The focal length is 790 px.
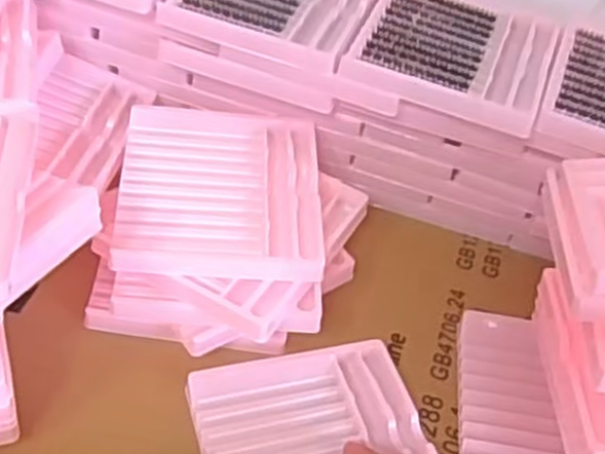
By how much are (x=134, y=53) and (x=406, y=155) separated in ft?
0.722

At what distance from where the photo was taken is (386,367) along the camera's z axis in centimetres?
50.6

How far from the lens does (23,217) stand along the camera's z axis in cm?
39.2

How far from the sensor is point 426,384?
0.517m

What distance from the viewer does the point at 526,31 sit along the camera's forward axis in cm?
60.1

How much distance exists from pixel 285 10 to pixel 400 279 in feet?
0.687

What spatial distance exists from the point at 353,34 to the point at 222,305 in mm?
219

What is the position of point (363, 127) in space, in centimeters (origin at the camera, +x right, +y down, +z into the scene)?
(4.3, -7.2, 58.9)

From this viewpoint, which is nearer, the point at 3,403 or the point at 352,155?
the point at 3,403

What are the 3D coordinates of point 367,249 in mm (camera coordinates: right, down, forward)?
(47, 17, 591)

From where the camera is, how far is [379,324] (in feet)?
1.794

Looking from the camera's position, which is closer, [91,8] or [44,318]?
[44,318]

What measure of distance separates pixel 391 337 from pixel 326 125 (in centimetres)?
16.4

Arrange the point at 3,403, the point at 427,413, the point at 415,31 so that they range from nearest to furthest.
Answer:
the point at 3,403, the point at 427,413, the point at 415,31

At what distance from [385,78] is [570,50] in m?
0.149

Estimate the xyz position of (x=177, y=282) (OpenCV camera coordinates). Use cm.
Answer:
(-7.7, 3.4, 47.8)

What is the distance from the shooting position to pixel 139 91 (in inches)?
23.97

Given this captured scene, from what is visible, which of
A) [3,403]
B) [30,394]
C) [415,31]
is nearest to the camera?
[3,403]

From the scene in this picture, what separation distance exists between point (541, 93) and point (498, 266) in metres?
0.130

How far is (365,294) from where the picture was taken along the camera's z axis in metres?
0.561

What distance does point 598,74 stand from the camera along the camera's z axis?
1.892 ft

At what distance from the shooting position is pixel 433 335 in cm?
54.7

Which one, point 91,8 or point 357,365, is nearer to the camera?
point 357,365
